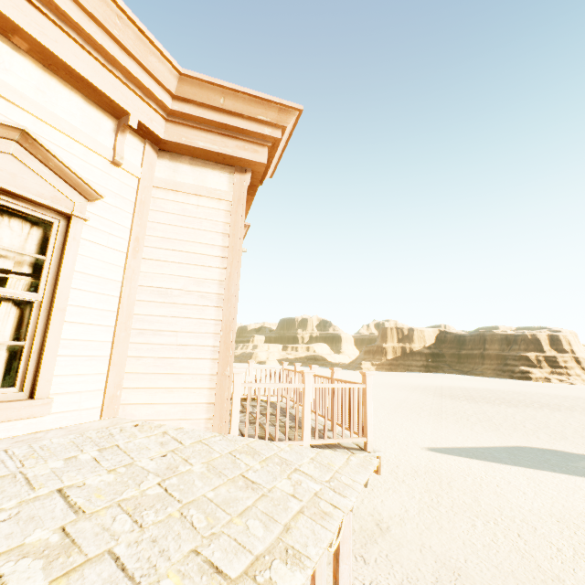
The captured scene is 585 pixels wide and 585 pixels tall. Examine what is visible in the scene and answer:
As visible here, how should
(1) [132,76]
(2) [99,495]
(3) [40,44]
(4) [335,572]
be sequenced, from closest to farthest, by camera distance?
1. (2) [99,495]
2. (3) [40,44]
3. (1) [132,76]
4. (4) [335,572]

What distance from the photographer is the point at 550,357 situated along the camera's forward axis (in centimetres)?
7456

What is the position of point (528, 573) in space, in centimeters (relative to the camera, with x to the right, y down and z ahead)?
(540, 642, 668)

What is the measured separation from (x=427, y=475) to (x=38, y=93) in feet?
50.7

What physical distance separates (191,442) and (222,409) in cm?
50

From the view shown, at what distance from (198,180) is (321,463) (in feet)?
12.5

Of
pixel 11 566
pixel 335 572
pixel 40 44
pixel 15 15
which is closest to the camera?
pixel 11 566

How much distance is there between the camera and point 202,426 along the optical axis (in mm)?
3332

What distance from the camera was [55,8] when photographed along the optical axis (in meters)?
2.53

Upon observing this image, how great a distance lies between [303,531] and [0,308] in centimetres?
306

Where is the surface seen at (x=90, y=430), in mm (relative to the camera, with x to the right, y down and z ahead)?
(-1877, 1281, 2725)

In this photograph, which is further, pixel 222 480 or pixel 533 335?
pixel 533 335

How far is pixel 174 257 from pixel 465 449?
1873 cm

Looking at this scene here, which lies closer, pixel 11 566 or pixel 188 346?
pixel 11 566

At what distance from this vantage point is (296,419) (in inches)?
149

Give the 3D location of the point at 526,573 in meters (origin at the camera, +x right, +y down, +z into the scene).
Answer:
(5.34, 6.42, 6.68)

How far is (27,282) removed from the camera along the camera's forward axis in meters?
2.67

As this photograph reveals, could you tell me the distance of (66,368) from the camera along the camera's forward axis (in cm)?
271

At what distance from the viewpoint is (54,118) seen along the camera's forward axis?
2719 mm

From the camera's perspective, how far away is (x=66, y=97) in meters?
2.84

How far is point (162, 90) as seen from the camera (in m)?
3.43

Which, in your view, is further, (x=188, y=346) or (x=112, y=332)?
(x=188, y=346)

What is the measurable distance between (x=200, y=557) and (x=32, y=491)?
117 centimetres
